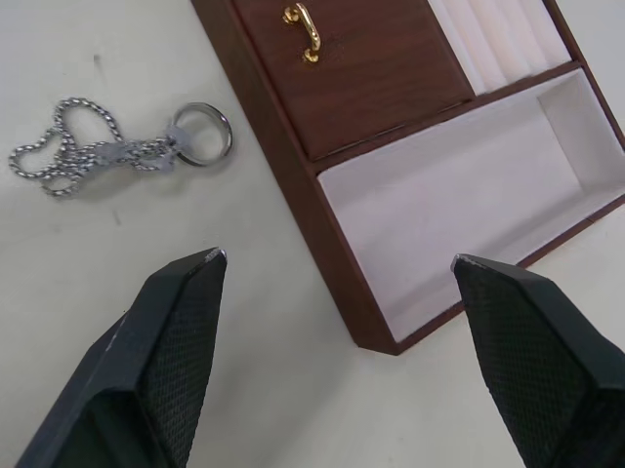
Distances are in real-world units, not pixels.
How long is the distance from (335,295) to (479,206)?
0.259 feet

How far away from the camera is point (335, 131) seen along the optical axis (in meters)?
0.125

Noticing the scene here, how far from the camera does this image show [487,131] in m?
0.175

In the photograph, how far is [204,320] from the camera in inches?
3.30

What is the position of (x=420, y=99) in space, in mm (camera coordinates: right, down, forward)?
(40, -49, 141)

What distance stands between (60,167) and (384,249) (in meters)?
0.112

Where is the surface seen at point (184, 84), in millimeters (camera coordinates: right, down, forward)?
(-45, -52, 133)

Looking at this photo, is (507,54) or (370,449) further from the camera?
(507,54)

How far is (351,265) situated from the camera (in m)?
0.119

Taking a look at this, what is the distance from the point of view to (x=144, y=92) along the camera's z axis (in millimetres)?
128

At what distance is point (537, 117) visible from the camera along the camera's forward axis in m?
0.187

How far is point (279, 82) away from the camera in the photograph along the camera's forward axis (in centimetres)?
12.2

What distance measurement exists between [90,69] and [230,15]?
0.049 m

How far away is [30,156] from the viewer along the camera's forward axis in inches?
4.50

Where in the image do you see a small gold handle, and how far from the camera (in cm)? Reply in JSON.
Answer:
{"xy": [312, 32], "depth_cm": 12.4}

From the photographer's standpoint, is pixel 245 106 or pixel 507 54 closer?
pixel 245 106

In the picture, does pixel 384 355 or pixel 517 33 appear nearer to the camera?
pixel 384 355

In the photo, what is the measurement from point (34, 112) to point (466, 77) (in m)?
0.156
